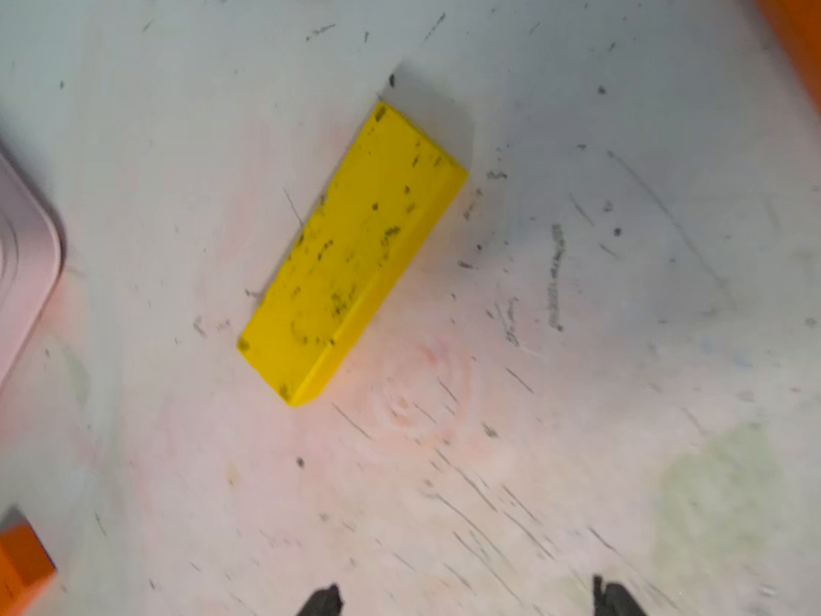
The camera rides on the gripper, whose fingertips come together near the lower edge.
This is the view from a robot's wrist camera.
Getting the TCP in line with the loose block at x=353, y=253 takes 32 mm to the left and 37 mm up.
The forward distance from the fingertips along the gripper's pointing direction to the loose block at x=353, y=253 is 82 mm.
